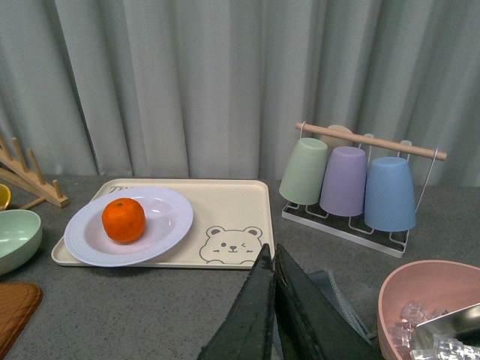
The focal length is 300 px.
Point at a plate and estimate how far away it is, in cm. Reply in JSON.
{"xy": [169, 211], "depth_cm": 59.9}
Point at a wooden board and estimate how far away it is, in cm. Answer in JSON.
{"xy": [20, 299], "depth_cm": 41.8}
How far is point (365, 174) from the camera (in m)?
0.49
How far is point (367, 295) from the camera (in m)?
0.44
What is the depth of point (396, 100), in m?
0.64
